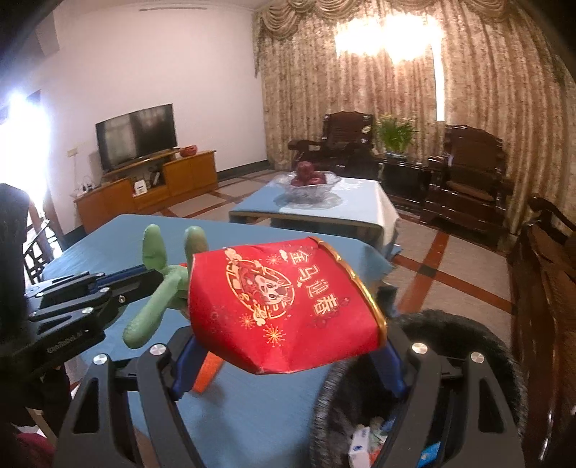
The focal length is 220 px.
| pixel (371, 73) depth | 2.0 m |
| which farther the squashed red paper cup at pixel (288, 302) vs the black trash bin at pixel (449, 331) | the black trash bin |
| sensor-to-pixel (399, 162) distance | 1.8 m |
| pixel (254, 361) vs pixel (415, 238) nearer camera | pixel (254, 361) |
